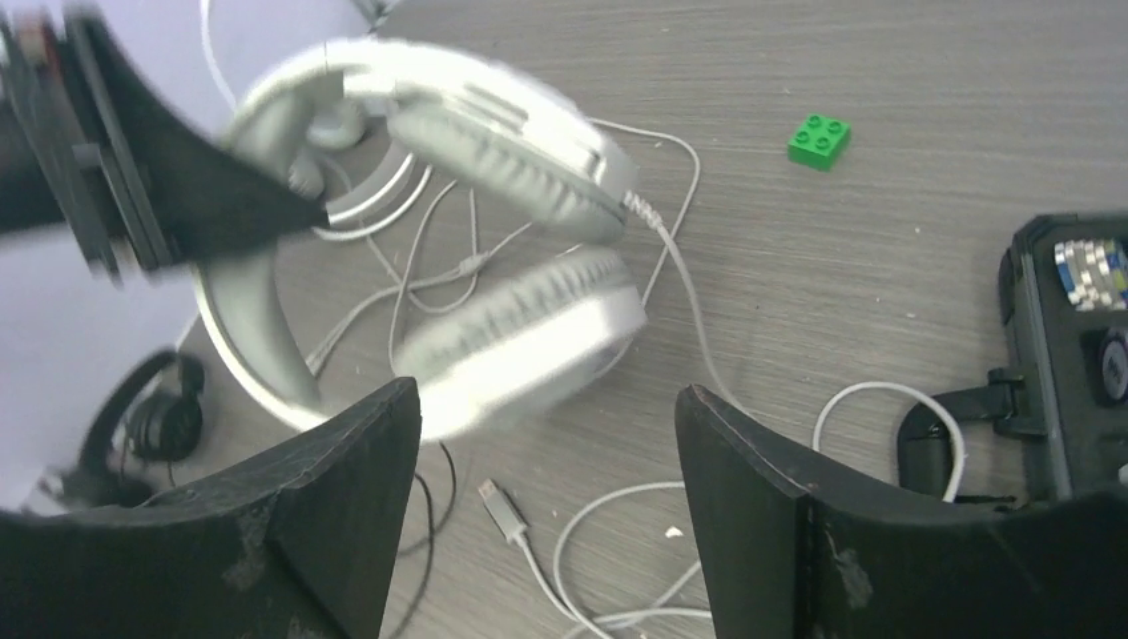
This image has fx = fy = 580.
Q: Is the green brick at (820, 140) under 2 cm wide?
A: No
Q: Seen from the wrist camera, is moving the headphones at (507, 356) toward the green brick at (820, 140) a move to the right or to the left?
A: Right
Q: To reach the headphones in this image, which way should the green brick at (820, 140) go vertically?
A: Down
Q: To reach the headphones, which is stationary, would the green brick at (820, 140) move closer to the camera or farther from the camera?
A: Closer
